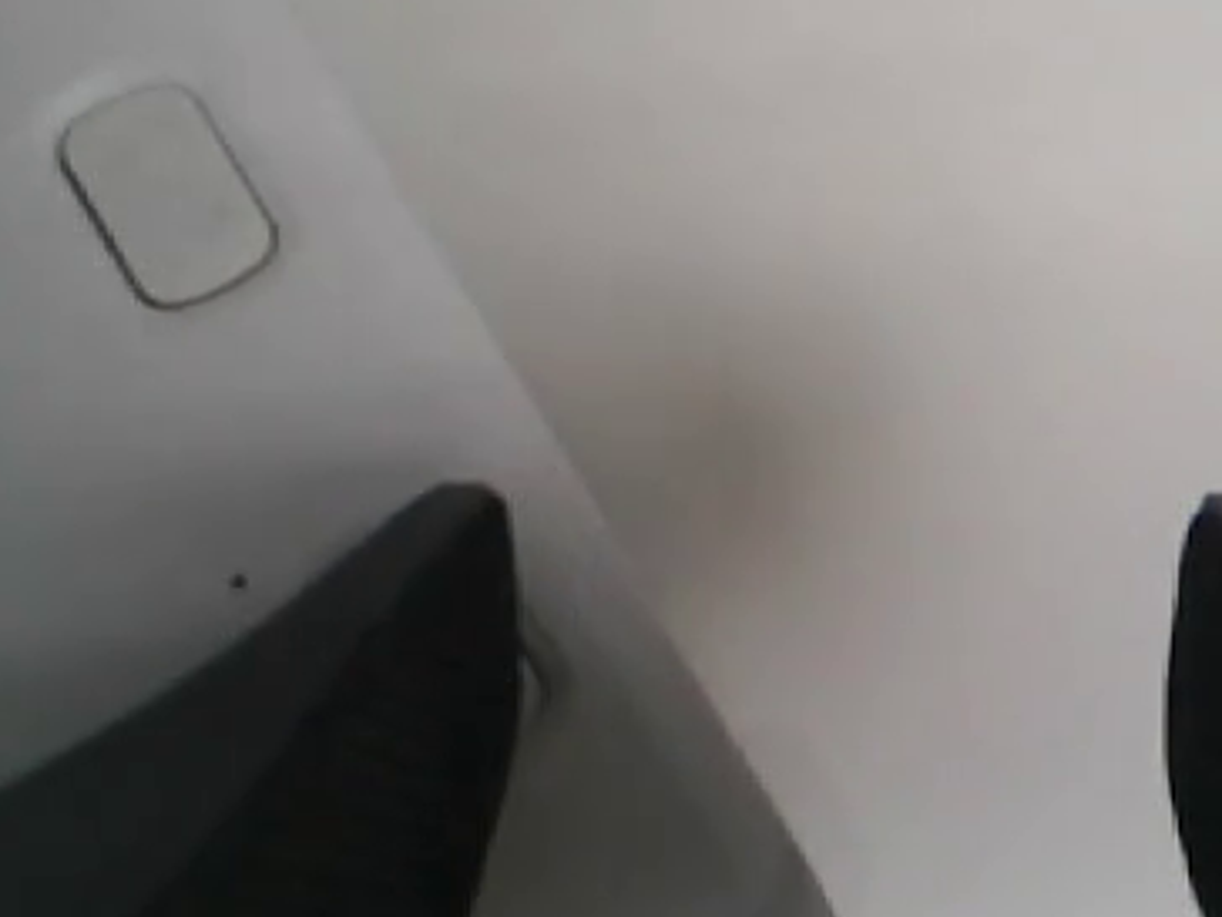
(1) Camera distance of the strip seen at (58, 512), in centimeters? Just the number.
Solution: 11.7
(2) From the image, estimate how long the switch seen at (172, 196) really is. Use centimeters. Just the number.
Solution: 1.6
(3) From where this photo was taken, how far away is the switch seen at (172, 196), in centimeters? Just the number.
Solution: 12.4
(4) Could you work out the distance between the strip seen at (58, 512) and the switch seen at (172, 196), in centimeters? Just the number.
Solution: 2.4
